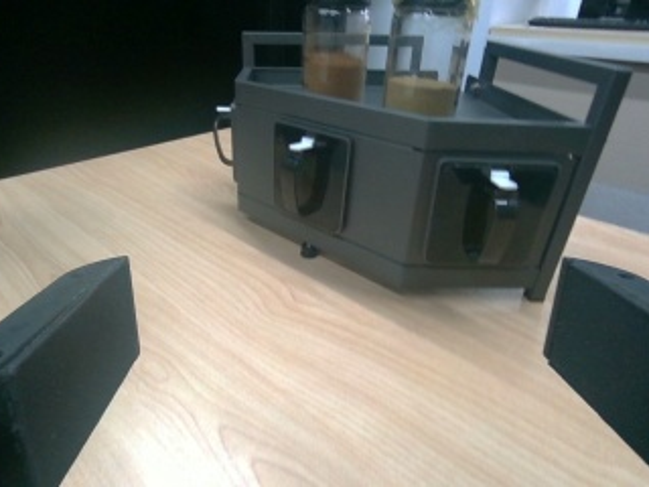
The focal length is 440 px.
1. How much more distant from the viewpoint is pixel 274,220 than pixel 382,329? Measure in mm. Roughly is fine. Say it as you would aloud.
one hundred eighteen millimetres
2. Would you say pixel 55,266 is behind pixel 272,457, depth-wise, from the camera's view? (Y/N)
Y
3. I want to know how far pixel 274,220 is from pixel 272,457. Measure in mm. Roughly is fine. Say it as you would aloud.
two hundred seventy-one millimetres
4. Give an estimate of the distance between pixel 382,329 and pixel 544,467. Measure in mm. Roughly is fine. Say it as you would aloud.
one hundred forty-two millimetres
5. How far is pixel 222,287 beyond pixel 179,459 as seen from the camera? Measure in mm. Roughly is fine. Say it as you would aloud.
one hundred fifty-five millimetres
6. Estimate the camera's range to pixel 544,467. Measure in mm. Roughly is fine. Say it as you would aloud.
two hundred fifty-five millimetres
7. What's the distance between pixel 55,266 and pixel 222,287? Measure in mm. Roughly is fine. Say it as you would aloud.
one hundred sixty-nine millimetres
